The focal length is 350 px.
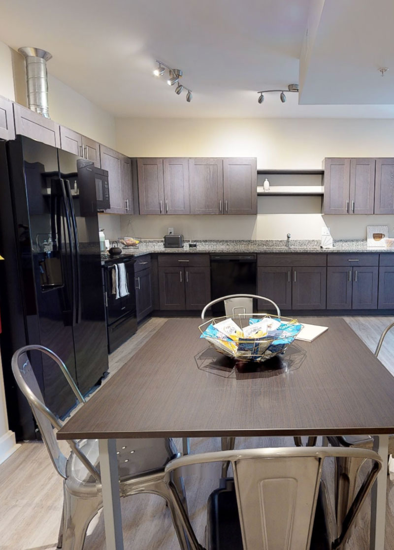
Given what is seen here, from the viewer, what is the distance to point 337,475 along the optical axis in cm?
122

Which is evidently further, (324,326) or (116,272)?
(116,272)

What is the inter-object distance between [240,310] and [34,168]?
5.16 ft

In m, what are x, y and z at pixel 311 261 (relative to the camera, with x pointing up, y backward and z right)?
(0.18, -4.74, 1.55)

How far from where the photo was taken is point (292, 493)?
0.71 meters

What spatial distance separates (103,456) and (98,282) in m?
2.02

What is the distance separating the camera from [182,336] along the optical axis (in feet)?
5.44

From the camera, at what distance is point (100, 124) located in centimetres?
478

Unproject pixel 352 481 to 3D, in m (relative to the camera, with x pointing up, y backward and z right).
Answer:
(-0.66, -1.11, 0.50)

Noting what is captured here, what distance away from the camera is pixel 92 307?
274 cm

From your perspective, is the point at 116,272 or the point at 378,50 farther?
the point at 116,272

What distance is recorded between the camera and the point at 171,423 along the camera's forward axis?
91 centimetres

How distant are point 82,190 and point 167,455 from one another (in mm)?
2006

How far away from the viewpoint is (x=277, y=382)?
1.14 m

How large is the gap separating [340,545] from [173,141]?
17.1ft

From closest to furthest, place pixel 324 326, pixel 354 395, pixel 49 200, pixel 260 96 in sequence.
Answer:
pixel 354 395
pixel 324 326
pixel 49 200
pixel 260 96

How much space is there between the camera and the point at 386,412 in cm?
94

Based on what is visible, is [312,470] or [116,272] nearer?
[312,470]

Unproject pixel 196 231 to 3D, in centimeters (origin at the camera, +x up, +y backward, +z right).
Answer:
(68, -542, -1)

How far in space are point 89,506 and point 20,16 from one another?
3176 mm

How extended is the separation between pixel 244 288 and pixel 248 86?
8.17 ft

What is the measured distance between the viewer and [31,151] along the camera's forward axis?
201 centimetres

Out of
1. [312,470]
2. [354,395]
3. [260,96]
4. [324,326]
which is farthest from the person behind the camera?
[260,96]
